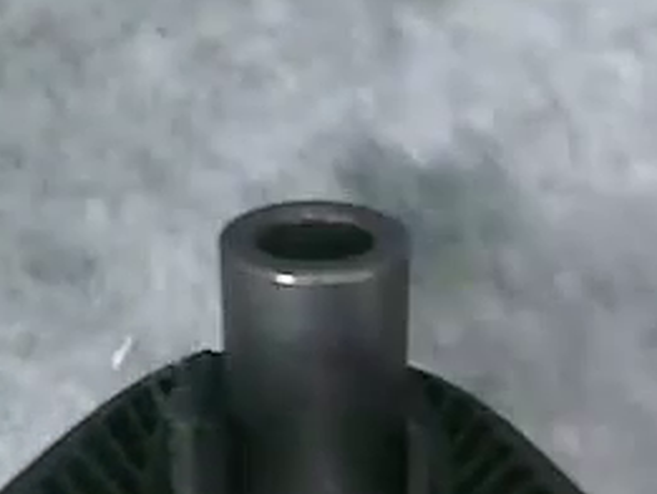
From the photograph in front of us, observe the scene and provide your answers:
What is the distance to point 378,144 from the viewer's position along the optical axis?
0.413ft

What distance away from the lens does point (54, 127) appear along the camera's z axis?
12.6cm

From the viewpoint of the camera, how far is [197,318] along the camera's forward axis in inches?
5.34

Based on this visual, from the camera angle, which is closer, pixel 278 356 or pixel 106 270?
pixel 278 356

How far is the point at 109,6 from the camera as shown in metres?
0.120

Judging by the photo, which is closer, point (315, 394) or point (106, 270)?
point (315, 394)

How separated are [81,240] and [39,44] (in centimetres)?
2.3

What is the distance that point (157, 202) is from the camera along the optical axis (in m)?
0.129

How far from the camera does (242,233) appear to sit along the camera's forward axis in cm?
12.0

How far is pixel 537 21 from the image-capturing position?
0.393ft

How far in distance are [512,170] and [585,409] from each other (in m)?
0.033

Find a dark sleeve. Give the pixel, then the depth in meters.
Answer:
(315, 301), 0.107 meters

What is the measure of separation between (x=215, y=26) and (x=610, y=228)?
5.0 centimetres

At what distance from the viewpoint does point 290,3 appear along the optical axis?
0.392 feet

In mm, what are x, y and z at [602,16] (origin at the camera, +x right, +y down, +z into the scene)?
(29, -25, 120)

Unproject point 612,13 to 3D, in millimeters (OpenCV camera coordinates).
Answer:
(30, -25, 119)

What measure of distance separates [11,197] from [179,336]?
25mm
